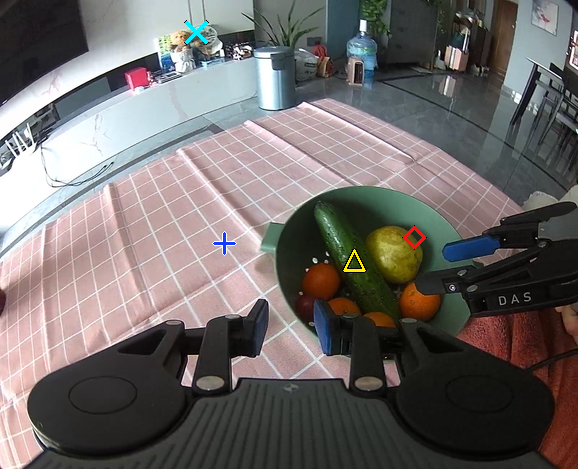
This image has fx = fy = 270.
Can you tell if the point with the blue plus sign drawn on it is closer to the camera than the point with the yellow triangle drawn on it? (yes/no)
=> no
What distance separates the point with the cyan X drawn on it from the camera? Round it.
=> 130 centimetres or so.
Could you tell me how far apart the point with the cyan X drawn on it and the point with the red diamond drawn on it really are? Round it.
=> 187 centimetres
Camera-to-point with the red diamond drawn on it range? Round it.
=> Close to 30 centimetres.
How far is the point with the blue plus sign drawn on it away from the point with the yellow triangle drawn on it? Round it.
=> About 18 centimetres, straight-line.
